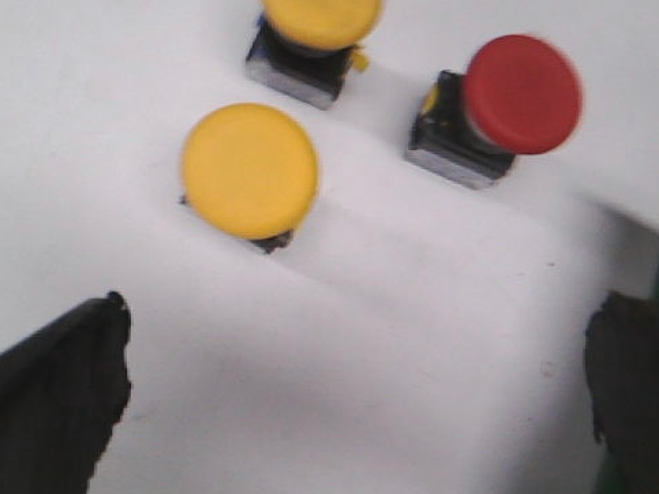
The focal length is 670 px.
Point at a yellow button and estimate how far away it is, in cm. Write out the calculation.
Location: (250, 164)
Edges: (250, 104), (250, 239)
Apparent span = 239 - 104 = 135 px
Actual span ~ 3.7 cm
Depth = focal length * actual span / apparent span = 670 * 3.7 / 135 = 18.4 cm
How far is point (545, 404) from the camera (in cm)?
26.5
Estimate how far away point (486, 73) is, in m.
0.202
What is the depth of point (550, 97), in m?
0.205
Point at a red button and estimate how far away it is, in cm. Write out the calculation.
Location: (520, 86)
Edges: (478, 50), (565, 137)
Apparent span = sqrt((565 - 478)**2 + (137 - 50)**2) = 123 px
Actual span ~ 3.7 cm
Depth = focal length * actual span / apparent span = 670 * 3.7 / 123 = 20.2 cm
